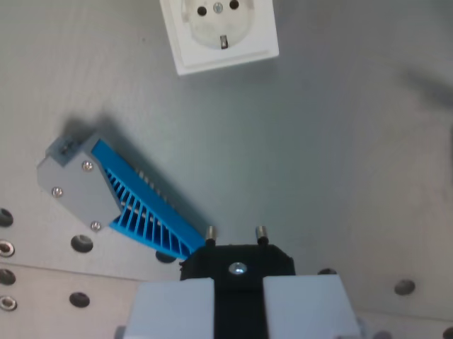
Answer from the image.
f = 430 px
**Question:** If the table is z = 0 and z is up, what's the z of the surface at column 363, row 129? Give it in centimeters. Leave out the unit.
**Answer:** 0.0

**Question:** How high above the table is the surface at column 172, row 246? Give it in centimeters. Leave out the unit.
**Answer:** 2.8

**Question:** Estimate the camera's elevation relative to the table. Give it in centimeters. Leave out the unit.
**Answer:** 29.6

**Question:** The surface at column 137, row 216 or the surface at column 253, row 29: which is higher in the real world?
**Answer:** surface at column 253, row 29

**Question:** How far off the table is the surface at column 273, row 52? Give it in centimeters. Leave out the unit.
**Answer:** 4.8

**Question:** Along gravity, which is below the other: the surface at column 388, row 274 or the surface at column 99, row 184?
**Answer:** surface at column 388, row 274

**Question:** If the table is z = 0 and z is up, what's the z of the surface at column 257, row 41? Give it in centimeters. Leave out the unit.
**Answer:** 4.9

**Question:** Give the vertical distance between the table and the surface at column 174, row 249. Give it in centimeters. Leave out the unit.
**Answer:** 2.9

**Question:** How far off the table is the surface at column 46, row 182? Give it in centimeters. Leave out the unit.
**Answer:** 4.0

